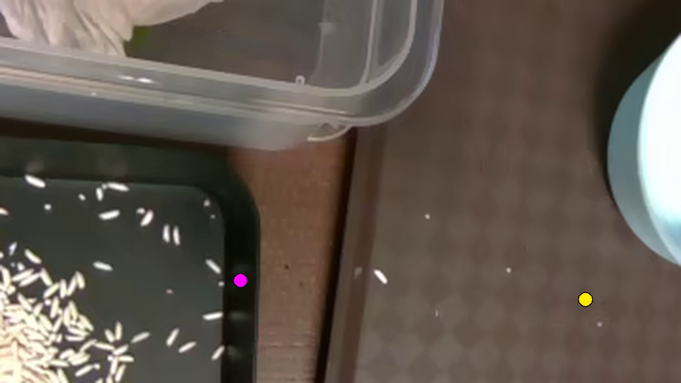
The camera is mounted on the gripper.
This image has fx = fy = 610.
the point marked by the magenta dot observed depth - 234 millimeters
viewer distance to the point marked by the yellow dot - 264 millimeters
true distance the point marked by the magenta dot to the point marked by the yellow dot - 152 millimeters
